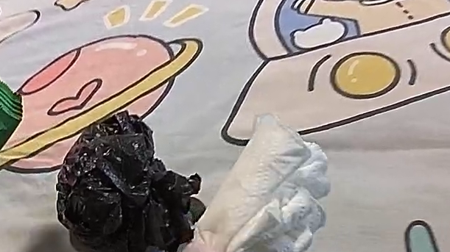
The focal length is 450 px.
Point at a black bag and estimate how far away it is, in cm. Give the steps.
Location: (122, 187)
Edges: (76, 244), (161, 161)
Size in the image = sqrt((161 - 76)**2 + (244 - 161)**2) = 119 px
True size ~ 5.8 cm
Distance from the camera = focal length * true size / size in the image = 450 * 5.8 / 119 = 21.9 cm
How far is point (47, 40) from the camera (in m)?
0.418
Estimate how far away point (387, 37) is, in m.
0.309
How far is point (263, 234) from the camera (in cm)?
10.8
